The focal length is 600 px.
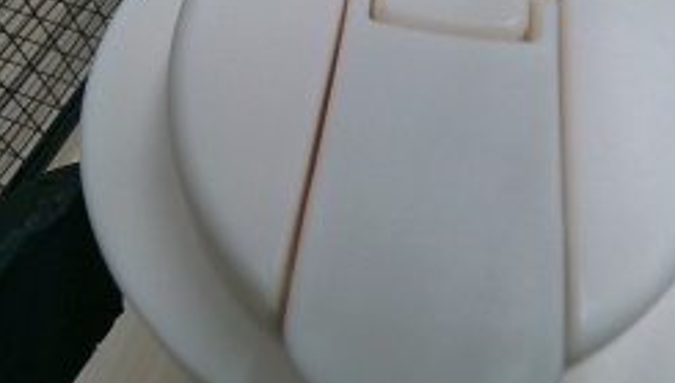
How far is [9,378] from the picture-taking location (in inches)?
2.59

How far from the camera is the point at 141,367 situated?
223mm

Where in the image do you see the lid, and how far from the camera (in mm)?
[436, 152], 51 mm

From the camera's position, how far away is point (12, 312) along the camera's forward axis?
2.55 inches

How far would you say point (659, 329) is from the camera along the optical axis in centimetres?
5.4

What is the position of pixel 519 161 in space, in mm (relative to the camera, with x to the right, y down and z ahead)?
(16, -3, 51)

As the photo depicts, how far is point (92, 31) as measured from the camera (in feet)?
0.920

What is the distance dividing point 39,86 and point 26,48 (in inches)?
0.98

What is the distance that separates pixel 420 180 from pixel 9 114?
0.862ft

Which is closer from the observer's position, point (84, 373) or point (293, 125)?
point (293, 125)

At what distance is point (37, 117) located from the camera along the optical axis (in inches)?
10.37

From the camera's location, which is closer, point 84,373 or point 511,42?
point 511,42

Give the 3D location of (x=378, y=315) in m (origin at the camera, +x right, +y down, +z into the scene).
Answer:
(0.003, 0.009, 0.047)

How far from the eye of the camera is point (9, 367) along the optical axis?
0.215 feet

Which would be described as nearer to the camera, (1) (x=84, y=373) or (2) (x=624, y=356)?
(2) (x=624, y=356)

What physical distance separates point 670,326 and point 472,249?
0.072ft

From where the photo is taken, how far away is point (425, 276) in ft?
0.155
